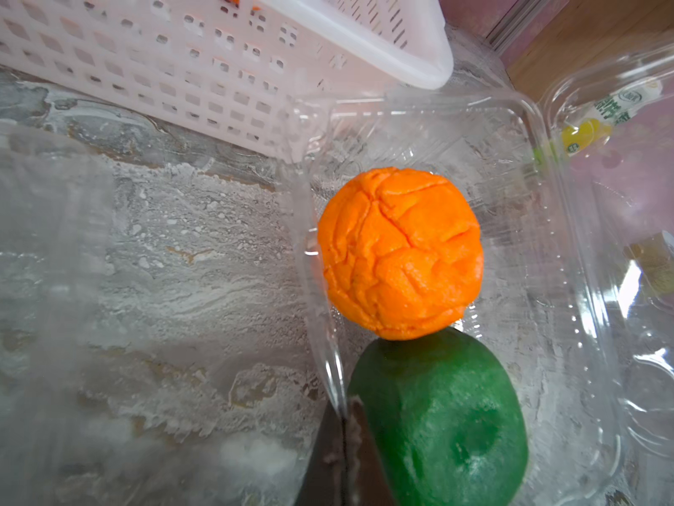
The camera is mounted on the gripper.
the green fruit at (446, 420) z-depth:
9 cm
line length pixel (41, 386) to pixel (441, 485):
14 cm
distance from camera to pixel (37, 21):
11 cm
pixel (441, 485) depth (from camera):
8 cm
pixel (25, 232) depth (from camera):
12 cm
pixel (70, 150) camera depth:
14 cm
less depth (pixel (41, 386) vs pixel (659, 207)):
Pixel (41, 386)
